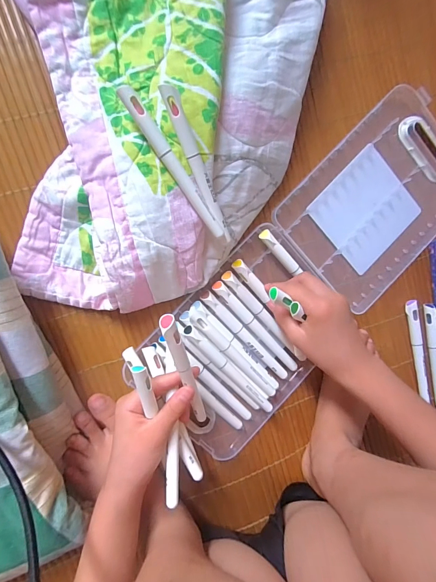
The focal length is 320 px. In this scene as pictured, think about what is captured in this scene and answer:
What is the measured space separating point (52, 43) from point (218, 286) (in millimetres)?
241

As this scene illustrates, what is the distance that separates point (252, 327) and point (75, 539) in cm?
24.1

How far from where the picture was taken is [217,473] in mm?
357

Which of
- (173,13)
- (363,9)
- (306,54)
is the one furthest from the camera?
(363,9)

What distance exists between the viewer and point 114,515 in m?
0.247

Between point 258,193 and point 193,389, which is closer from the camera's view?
point 193,389

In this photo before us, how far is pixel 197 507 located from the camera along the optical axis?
35.6 centimetres

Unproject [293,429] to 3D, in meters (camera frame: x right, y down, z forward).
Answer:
(0.091, 0.165, 0.382)

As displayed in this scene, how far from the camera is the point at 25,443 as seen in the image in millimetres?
241

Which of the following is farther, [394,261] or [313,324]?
[394,261]

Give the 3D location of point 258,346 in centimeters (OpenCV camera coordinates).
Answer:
(4.4, 5.9, 34.0)

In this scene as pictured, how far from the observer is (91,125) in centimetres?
25.9

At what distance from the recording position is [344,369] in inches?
10.89

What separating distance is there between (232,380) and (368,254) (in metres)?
0.214

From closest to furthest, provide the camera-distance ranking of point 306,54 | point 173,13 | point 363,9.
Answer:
point 173,13
point 306,54
point 363,9

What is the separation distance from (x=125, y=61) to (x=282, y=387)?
1.127ft

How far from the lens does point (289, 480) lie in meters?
0.381

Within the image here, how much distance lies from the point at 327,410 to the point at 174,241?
0.807 ft

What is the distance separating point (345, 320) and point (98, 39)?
1.020ft

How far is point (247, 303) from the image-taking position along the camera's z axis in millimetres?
331

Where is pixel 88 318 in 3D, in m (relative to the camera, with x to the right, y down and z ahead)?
(-0.128, 0.027, 0.315)

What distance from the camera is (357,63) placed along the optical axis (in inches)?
13.83

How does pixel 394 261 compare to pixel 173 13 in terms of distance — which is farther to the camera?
pixel 394 261
